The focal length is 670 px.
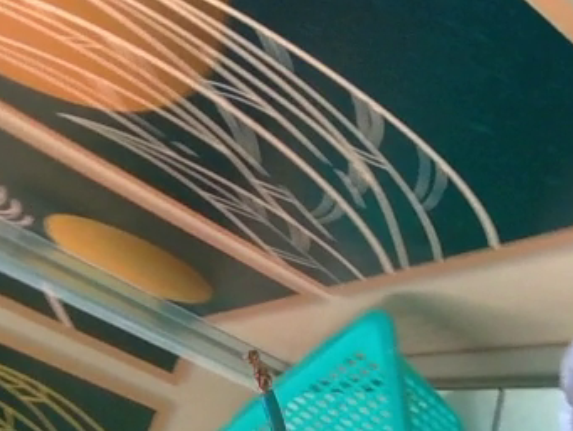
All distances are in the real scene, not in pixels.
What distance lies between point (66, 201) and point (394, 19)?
378mm

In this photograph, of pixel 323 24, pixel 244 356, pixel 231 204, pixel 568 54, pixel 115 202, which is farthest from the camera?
pixel 244 356

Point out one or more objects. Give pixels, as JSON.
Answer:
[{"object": "single blue cable", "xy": [274, 426]}]

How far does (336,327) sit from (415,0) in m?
0.408

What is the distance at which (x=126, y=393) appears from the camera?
727 millimetres

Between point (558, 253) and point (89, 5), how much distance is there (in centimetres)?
28.1

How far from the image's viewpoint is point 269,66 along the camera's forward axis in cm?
31.6

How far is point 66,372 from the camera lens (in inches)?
27.48

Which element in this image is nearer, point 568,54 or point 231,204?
point 568,54

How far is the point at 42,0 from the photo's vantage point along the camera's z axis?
0.328 metres

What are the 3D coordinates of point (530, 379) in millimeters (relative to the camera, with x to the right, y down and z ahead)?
(176, 118, 476)

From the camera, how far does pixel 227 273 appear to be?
59.0 cm

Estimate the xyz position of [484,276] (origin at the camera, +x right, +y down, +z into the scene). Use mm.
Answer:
(128, 40, 430)

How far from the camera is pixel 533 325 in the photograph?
47.1cm

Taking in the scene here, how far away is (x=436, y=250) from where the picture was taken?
16.62 inches

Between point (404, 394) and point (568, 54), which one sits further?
point (404, 394)

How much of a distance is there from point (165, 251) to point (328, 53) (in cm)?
33.8

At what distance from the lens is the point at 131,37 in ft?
1.085
